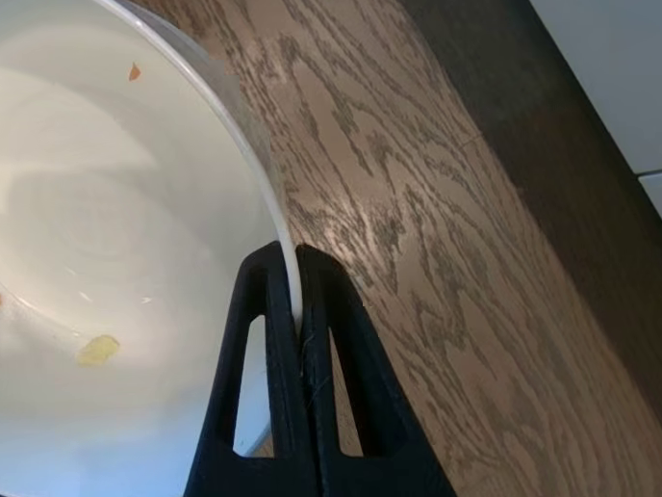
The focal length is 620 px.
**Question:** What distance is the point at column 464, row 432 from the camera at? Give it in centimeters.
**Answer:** 64.4

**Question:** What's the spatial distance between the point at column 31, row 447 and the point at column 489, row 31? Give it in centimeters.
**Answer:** 60.0

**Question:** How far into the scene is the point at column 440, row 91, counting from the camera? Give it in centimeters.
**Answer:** 64.1

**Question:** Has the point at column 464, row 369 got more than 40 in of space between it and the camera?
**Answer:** No.

